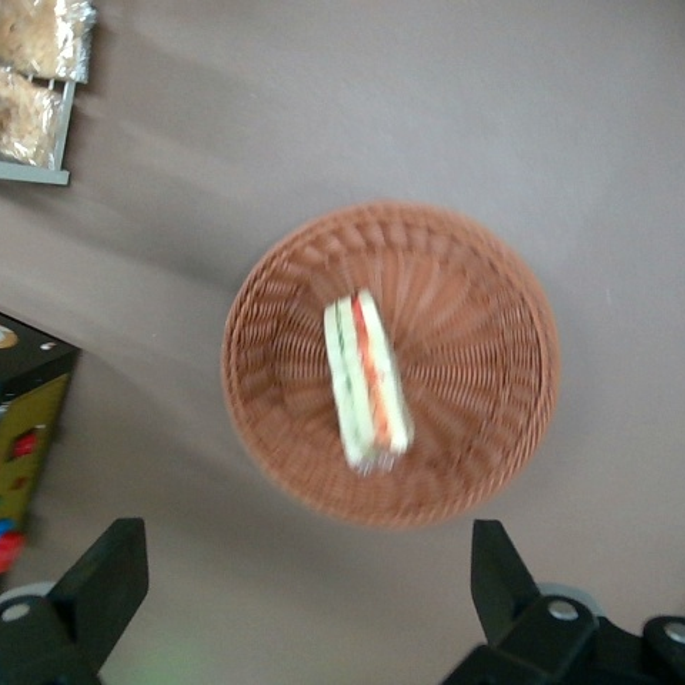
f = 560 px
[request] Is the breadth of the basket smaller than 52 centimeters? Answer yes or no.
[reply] Yes.
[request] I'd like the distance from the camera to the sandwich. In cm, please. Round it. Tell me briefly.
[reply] 45 centimeters from the camera.
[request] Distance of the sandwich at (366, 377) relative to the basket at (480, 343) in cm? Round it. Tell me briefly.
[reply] 13 centimeters
